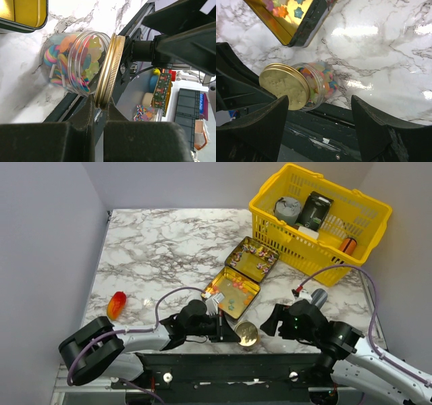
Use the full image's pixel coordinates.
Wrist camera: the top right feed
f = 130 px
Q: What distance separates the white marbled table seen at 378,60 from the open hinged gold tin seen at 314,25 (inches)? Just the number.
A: 5.1
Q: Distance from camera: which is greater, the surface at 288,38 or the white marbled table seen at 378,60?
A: surface at 288,38
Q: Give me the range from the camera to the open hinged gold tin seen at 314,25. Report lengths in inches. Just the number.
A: 9.5
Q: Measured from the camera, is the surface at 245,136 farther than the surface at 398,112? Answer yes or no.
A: no
